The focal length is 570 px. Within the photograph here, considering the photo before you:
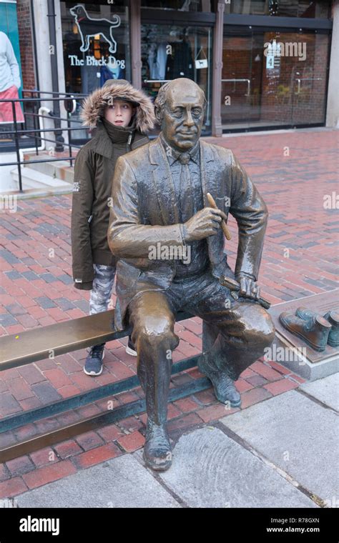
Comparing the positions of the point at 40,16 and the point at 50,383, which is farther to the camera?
the point at 40,16

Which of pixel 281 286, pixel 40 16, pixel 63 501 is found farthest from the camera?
pixel 40 16

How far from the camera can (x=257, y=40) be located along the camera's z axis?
601 inches

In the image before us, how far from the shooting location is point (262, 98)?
643 inches

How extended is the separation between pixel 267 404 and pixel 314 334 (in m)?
0.64

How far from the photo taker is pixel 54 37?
10555mm

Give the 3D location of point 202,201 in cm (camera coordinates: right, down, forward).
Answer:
(18, -38, 310)

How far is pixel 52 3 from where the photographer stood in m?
10.4

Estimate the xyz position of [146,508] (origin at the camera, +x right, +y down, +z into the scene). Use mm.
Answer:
(-107, 1089, 2635)

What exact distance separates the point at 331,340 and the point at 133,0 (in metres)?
10.3

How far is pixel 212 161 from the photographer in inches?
122

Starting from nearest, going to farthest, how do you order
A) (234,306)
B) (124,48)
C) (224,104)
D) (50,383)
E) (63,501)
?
(63,501), (234,306), (50,383), (124,48), (224,104)

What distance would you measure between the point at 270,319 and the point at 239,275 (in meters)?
0.30

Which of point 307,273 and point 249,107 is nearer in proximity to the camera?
point 307,273

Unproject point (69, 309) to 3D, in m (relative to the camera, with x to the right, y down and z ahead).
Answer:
(-0.84, 0.32, 4.80)

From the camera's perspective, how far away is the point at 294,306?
4336mm

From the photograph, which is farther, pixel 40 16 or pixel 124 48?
pixel 124 48

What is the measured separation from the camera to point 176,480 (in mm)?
2828

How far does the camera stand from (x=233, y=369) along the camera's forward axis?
335cm

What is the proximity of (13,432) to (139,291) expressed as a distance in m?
1.12

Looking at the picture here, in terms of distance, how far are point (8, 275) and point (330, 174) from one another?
678 centimetres

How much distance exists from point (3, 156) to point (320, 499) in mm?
9188

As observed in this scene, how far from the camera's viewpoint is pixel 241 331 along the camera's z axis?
3.12m
